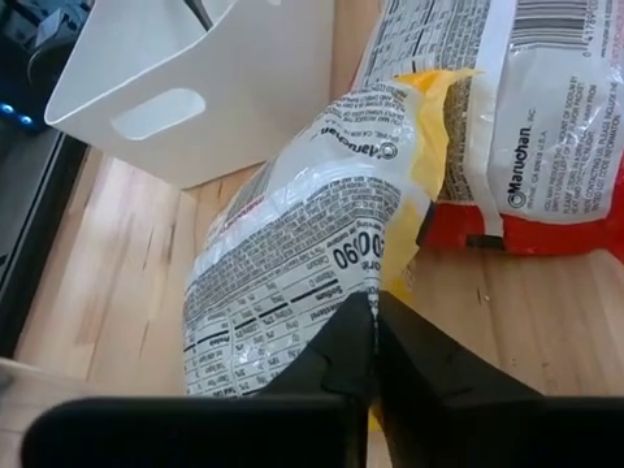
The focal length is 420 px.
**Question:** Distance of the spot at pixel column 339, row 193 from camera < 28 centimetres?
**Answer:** Yes

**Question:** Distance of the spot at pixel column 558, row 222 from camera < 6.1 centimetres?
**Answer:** No

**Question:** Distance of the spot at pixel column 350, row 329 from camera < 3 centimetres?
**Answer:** No

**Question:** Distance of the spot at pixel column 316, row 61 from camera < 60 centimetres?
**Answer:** Yes

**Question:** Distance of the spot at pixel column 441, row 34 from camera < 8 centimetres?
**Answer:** No

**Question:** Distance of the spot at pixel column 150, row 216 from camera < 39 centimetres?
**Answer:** Yes

